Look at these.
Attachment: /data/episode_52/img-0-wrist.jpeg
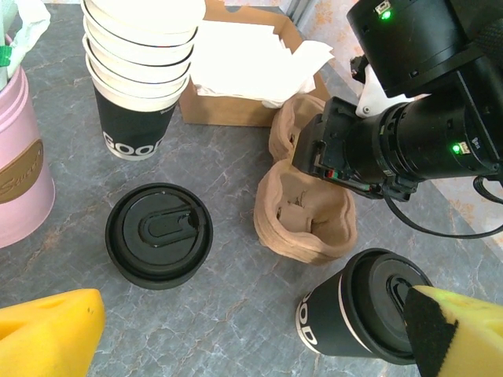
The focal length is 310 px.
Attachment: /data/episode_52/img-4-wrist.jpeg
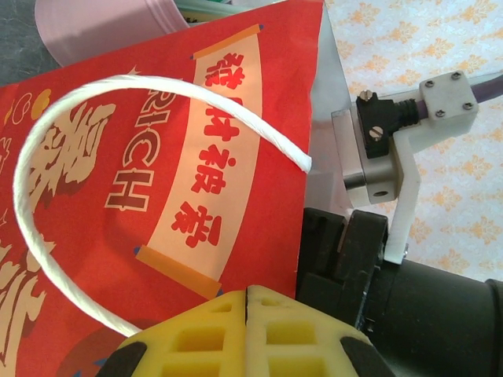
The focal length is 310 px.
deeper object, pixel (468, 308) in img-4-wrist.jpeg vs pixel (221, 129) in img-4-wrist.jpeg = pixel (221, 129) in img-4-wrist.jpeg
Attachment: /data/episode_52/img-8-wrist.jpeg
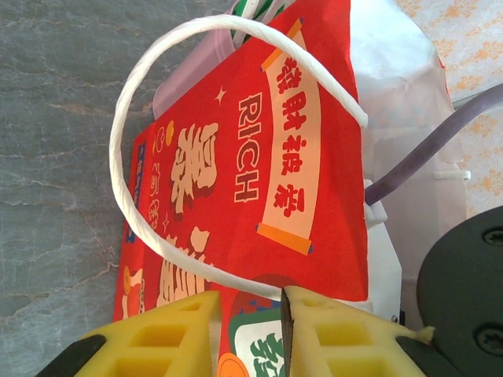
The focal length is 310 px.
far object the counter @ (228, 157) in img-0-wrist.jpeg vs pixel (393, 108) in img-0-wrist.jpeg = the counter @ (228, 157) in img-0-wrist.jpeg
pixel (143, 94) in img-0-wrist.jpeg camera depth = 0.26 m
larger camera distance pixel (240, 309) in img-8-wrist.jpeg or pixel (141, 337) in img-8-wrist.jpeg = pixel (240, 309) in img-8-wrist.jpeg
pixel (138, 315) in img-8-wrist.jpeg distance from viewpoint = 0.07 m
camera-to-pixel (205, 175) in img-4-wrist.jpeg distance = 0.12 m
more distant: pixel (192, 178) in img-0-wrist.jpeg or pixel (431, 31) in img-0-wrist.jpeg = pixel (192, 178) in img-0-wrist.jpeg
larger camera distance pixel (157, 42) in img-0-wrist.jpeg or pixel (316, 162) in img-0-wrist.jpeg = pixel (316, 162) in img-0-wrist.jpeg
